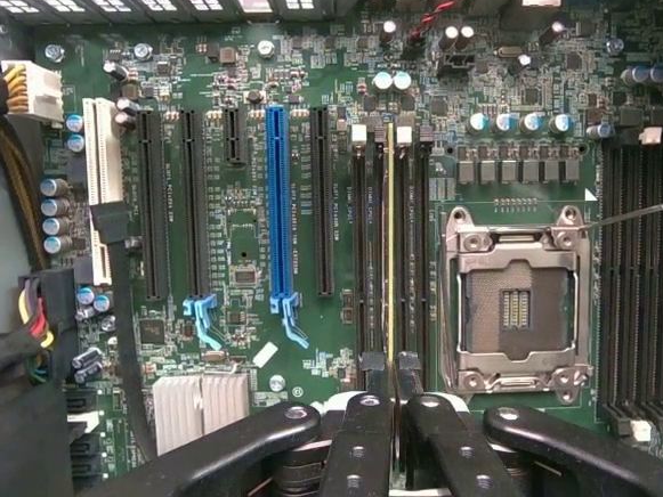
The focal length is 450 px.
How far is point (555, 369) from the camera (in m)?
0.227
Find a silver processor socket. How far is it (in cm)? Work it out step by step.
Position in the image: (515, 299)
Edges: (515, 227), (515, 391)
Size in the image = 391 − 227 = 164 px
Physical size ≈ 8.4 cm
Depth = focal length × physical size / size in the image = 450 × 8.4 / 164 = 23.0 cm
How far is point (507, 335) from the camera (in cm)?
22.6
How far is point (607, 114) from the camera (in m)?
0.223
